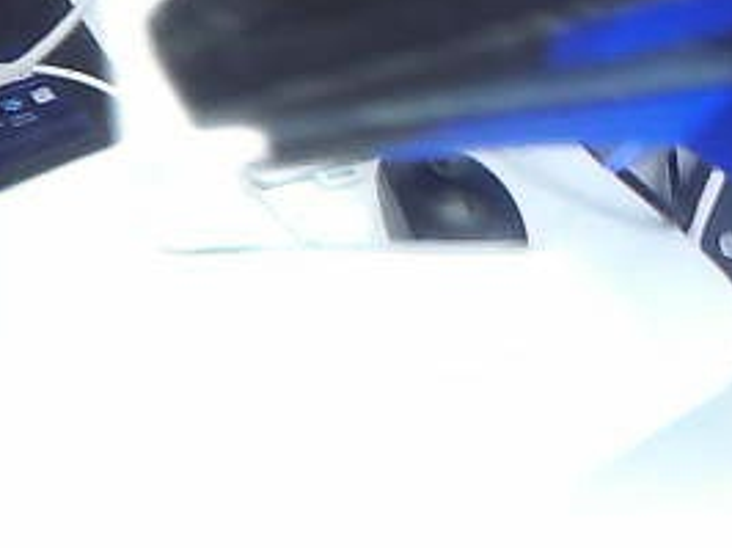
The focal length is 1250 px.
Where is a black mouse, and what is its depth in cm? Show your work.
Pixel: (452, 199)
Endpoints: (381, 199), (513, 199)
Span in the image = 513 − 381 = 132 px
Actual span ≈ 6.1 cm
Distance from the camera = focal length × actual span / span in the image = 1250 × 6.1 / 132 = 57.8 cm
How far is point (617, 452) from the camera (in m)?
0.55
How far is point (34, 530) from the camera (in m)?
0.45
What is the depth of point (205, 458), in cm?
8.9
